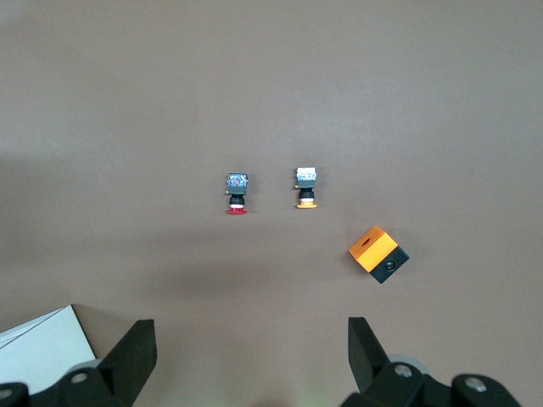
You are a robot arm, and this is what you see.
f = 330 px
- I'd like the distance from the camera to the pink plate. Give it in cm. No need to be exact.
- Not in frame
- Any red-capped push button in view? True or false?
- True
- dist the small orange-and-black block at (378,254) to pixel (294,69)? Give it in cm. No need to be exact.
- 38 centimetres
